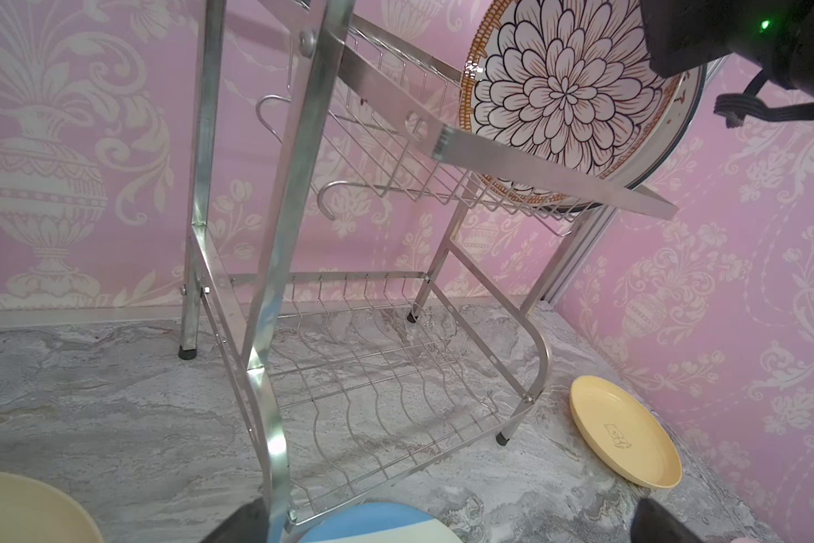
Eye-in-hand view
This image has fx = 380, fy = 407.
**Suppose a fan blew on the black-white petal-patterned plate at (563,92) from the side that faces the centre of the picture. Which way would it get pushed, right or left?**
right

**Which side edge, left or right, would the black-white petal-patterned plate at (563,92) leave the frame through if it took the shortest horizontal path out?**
right

